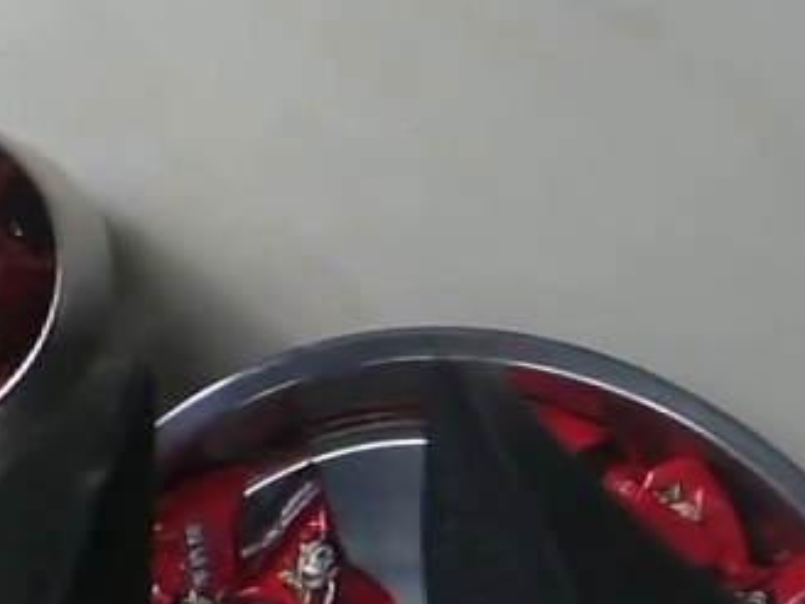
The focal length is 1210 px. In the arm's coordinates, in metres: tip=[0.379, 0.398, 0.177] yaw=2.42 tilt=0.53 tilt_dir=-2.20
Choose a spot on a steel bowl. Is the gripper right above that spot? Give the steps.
Steel bowl: pixel (332, 408)
Spot straight below the gripper: (315, 387)
Offset right in the picture ≈ 0.003 m
Offset up in the picture ≈ -0.005 m
Picture right, in the arm's axes = (cos(yaw), sin(yaw)) = (cos(2.42), sin(2.42)) = (-0.751, 0.661)
Picture up, in the arm's axes = (-sin(yaw), cos(yaw)) = (-0.661, -0.751)
Move = offset right * picture right + offset up * picture up = 0.003 * (-0.751, 0.661) + (-0.005) * (-0.661, -0.751) = (0.001, 0.006) m
Target = tip + move = (0.379, 0.398) + (0.001, 0.006) = (0.380, 0.404) m
Distance to move = sqrt(0.001^2 + 0.006^2) = 0.006 m
Lined up (within 0.02 m)? 0.006 < 0.02, so yes
